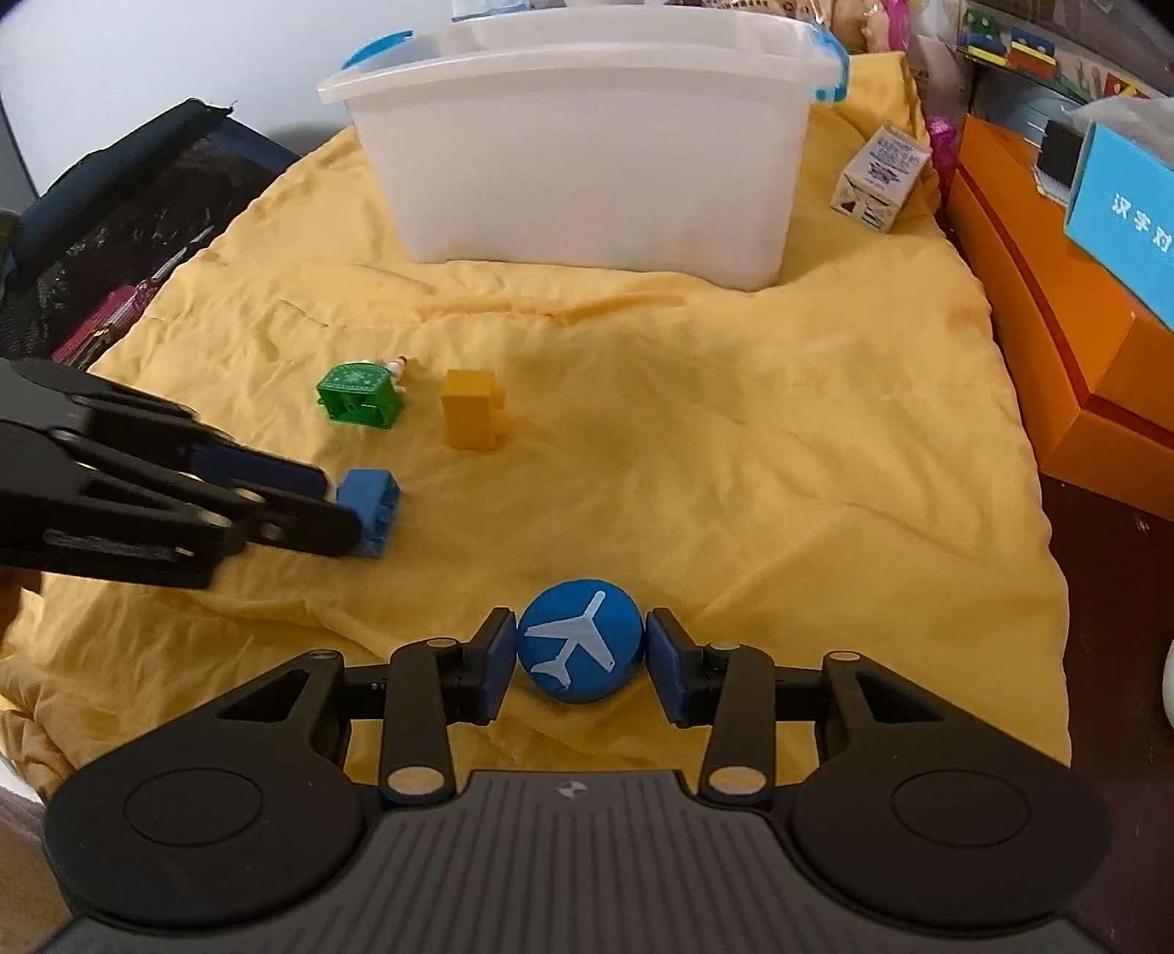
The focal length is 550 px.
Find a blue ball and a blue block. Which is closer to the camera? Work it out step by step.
Blue ball: pixel (580, 637), depth ≈ 14.3 cm
Blue block: pixel (368, 492), depth ≈ 19.1 cm
Depths: 14.3 < 19.1
Closer: blue ball
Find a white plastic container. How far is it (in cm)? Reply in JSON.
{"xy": [613, 137], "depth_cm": 21.8}
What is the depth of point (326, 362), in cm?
26.1
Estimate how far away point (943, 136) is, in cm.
31.8
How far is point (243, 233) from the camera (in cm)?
36.9
